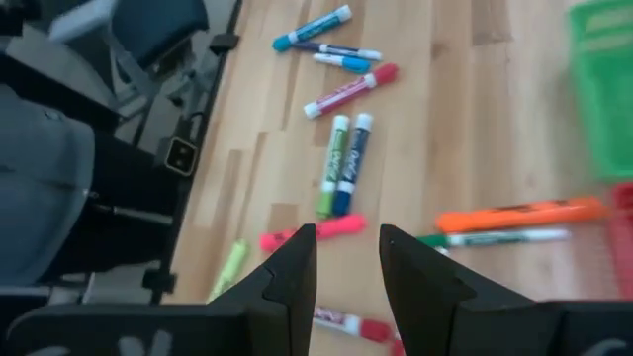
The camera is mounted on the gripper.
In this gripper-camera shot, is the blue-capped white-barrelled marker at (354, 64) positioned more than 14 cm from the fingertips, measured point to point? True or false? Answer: True
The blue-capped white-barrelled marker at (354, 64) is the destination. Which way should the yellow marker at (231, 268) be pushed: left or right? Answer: right
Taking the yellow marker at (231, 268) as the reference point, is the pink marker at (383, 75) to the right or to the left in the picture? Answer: right
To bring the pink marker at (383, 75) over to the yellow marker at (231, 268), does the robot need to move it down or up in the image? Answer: down
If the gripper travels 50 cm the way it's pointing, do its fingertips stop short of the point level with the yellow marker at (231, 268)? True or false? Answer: False
